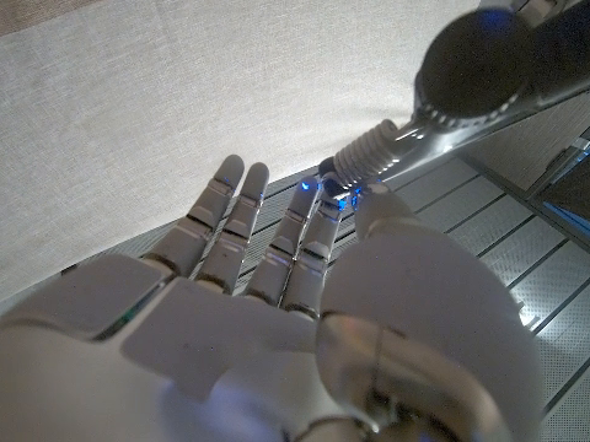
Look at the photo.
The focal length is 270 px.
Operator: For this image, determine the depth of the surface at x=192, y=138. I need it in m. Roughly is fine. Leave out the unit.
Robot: 0.63
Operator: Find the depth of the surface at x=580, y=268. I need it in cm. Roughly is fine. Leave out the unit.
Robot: 163
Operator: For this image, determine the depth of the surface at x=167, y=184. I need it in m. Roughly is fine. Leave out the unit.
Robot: 0.68
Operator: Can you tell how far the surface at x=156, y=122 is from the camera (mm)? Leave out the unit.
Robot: 570
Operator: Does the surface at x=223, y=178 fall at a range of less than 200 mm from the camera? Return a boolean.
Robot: True
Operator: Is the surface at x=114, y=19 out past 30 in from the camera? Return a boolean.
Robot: False
